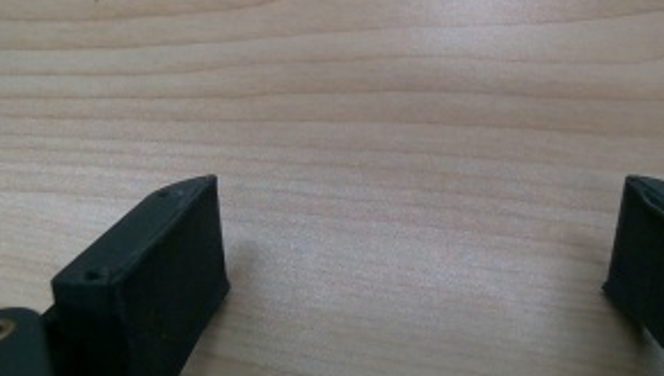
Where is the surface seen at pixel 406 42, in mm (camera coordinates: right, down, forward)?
(20, -39, 132)

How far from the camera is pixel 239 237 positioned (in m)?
0.111

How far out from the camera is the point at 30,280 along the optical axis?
11.0 centimetres

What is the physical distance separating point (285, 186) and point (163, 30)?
61mm

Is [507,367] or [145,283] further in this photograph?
[507,367]

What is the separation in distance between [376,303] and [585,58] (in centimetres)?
8.5

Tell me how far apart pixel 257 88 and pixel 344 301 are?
59 mm

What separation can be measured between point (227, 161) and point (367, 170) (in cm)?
3.3

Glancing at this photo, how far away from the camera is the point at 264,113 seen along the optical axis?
12.5cm

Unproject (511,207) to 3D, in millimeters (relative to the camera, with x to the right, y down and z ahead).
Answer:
(40, 4, 108)

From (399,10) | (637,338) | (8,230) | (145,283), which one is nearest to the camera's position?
(145,283)

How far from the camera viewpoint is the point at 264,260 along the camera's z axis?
0.108 meters

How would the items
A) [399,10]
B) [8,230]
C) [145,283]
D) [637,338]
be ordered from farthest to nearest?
[399,10], [8,230], [637,338], [145,283]

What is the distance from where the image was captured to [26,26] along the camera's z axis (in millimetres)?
144

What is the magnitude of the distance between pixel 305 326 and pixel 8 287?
6.3 centimetres

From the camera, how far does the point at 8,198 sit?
4.71 inches

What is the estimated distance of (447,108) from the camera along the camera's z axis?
0.122 m

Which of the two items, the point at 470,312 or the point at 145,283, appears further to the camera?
the point at 470,312

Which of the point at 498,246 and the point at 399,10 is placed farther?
the point at 399,10

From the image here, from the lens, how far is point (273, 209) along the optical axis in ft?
0.371

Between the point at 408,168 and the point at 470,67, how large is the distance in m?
0.035

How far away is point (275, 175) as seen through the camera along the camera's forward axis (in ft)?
0.383

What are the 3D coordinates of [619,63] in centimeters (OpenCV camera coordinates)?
(7.6, -3.3, 12.3)
